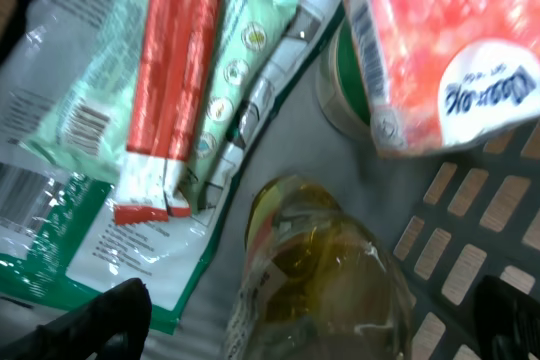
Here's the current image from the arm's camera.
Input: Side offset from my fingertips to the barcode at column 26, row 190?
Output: My estimate is 5.7 inches left.
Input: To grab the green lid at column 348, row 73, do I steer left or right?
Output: Right.
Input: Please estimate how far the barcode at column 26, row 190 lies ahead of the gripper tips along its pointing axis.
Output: Looks like 2.9 inches.
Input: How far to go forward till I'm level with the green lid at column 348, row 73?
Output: 2.7 inches along the approach axis.
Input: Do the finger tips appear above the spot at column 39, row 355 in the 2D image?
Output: Yes.
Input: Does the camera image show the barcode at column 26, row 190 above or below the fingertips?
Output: The barcode at column 26, row 190 appears above the fingertips in the camera image.
